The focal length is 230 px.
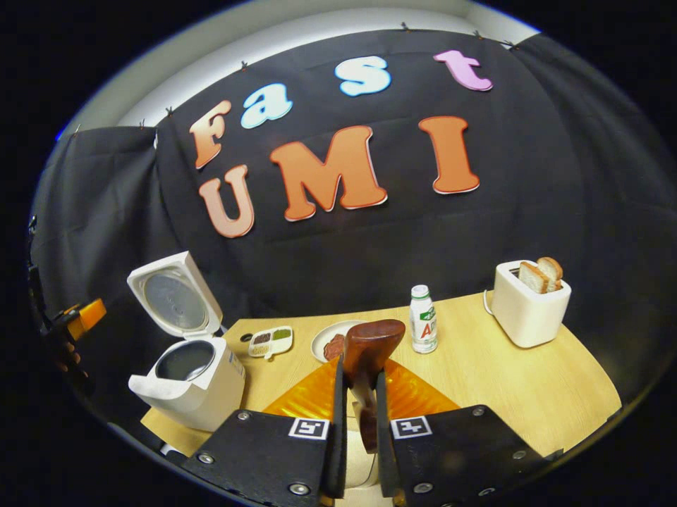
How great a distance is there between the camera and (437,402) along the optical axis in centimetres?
7.4

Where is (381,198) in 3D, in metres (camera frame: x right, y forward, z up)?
(0.130, 0.671, 0.195)

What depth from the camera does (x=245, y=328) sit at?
0.853 metres

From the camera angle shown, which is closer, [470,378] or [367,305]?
[470,378]

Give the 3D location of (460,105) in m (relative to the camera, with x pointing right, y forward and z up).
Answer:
(0.376, 0.493, 0.550)

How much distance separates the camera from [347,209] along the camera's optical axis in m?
0.712

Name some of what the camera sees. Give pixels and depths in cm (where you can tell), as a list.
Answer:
- small bottle (423,318): 43.7 cm
- brown wooden spoon (369,344): 9.7 cm
- wooden table (525,387): 23.5 cm
- toaster (529,303): 30.7 cm
- condiment dish (271,341): 68.6 cm
- rice cooker (190,377)

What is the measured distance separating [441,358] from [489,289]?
0.408 m

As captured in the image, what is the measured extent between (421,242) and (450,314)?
273 millimetres

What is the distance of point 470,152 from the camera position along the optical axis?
54.7 cm

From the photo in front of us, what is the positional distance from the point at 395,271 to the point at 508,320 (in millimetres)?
415

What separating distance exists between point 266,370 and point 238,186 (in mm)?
723

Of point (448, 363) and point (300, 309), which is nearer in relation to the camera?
point (448, 363)

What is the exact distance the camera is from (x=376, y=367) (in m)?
0.104

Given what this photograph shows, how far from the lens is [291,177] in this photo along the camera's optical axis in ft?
2.351

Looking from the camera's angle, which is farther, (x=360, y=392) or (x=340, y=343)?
(x=340, y=343)

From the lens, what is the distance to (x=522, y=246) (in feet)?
1.919

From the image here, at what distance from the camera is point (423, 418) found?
59mm
